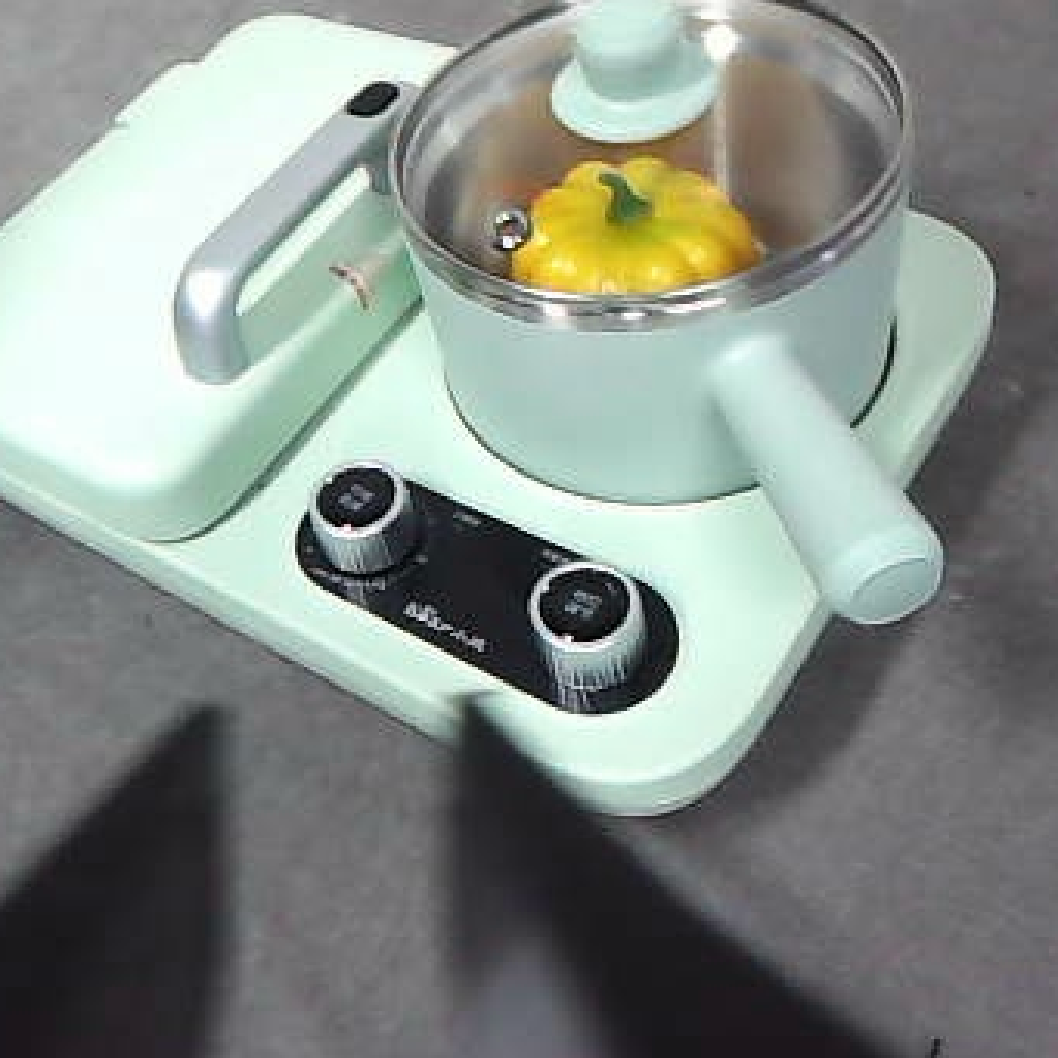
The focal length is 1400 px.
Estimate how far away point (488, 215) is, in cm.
47.7
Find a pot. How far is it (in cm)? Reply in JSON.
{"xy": [721, 386], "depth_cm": 40.0}
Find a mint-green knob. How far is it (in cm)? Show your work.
Pixel: (637, 82)
Edge pixels: (556, 116), (685, 35)
Apparent span = √((685 − 556)² + (116 − 35)²) = 152 px
Real span ≈ 4.4 cm
Distance = focal length × real span / apparent span = 1400 × 4.4 / 152 = 40.5 cm
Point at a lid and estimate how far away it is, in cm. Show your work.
Pixel: (749, 88)
Edge pixels: (394, 175), (907, 129)
Apparent span = √((907 − 394)² + (175 − 129)²) = 515 px
Real span ≈ 15.4 cm
Distance = focal length × real span / apparent span = 1400 × 15.4 / 515 = 41.9 cm
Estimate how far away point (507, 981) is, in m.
0.09
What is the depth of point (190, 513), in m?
0.48
